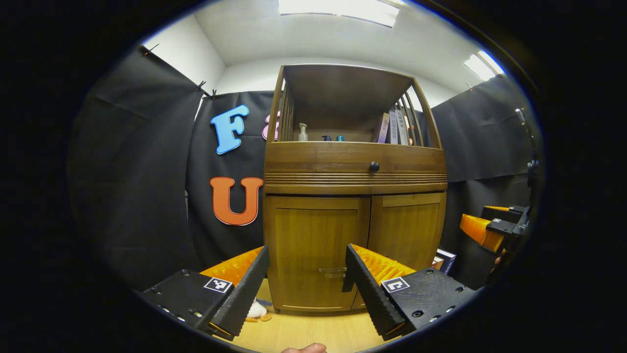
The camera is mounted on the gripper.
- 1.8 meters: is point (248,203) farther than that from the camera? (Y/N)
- N
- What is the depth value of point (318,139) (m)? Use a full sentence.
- Relative to the camera, point (318,139) sits at a depth of 0.787 meters.
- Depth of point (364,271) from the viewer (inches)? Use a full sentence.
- The z-distance from the camera to point (364,271) is 3.6 inches.
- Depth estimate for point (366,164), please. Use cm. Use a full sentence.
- Relative to the camera, point (366,164) sits at a depth of 36.6 centimeters.
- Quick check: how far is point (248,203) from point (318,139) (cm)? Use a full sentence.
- The segment joining point (248,203) and point (318,139) has a length of 52.0 centimeters.
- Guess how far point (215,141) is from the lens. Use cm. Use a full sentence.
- In camera coordinates, point (215,141) has a depth of 75.3 centimeters.
